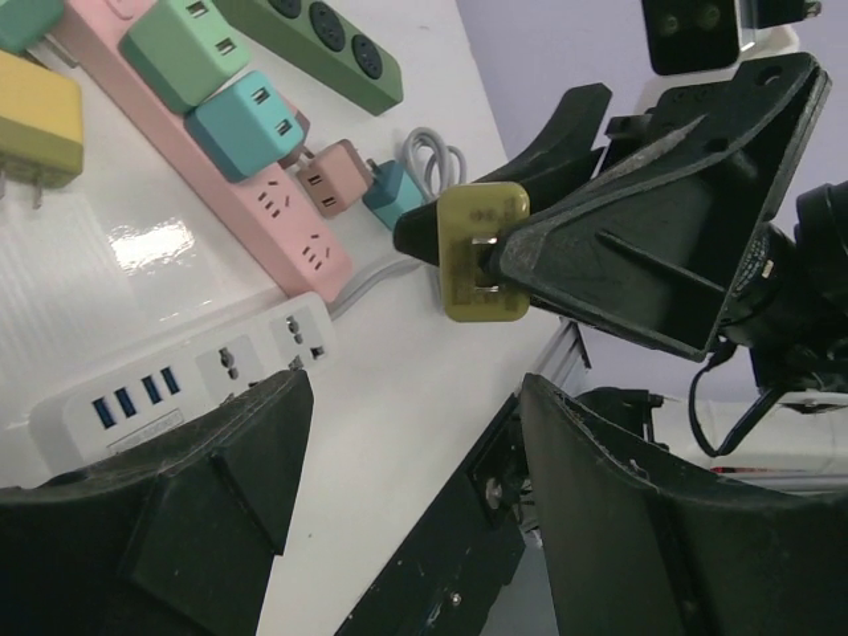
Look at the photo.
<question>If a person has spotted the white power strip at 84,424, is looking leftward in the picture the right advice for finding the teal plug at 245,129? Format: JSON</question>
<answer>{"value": "no"}</answer>
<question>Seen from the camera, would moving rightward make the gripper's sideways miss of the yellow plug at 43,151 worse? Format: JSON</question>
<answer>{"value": "yes"}</answer>
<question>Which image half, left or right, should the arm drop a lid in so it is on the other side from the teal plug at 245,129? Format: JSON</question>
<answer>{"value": "right"}</answer>
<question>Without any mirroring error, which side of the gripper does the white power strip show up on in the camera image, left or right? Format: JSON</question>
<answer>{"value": "left"}</answer>
